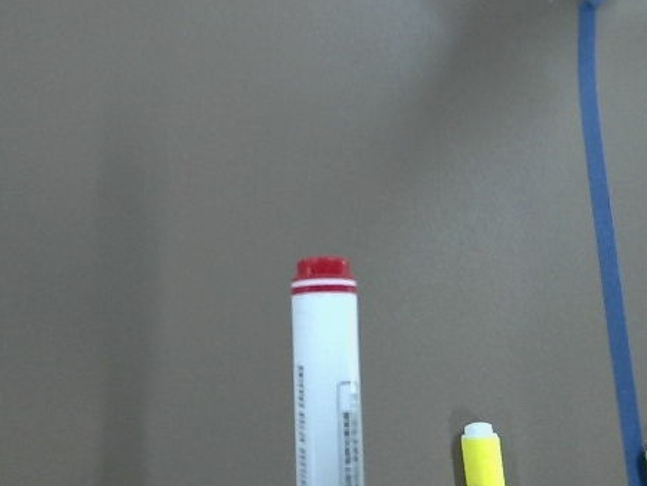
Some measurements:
**Question:** From the camera's point of view, is the surface at (176, 340) or the surface at (634, 318) farther away? Answer in a sentence.
**Answer:** Between the surface at (634, 318) and the surface at (176, 340), the object deeper in the scene is the surface at (634, 318).

